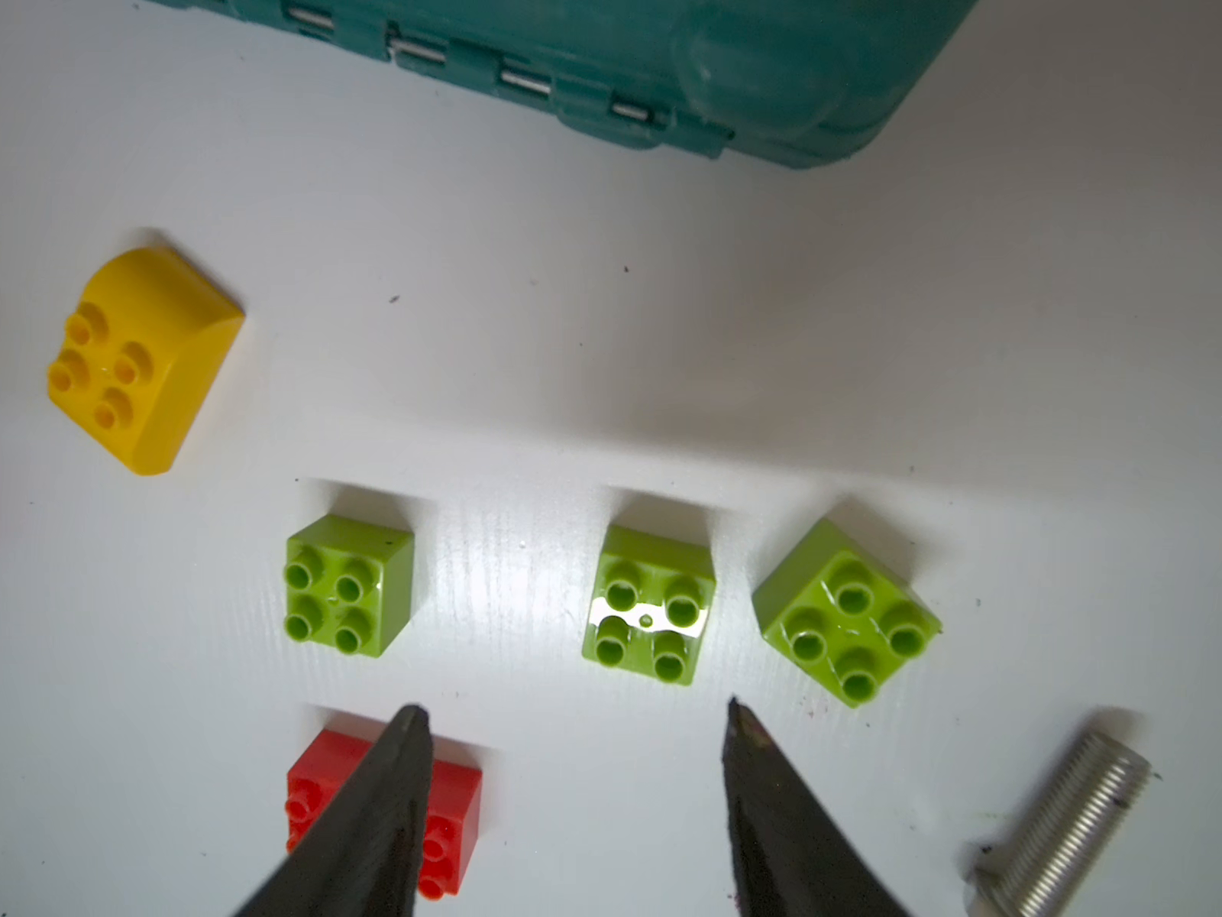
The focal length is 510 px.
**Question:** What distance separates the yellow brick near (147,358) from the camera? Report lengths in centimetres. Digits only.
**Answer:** 14.5

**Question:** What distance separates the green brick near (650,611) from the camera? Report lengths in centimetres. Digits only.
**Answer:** 14.0

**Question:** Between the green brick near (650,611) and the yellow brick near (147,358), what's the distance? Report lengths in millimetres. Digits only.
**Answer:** 156

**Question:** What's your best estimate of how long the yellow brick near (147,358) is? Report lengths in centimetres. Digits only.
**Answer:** 5.6

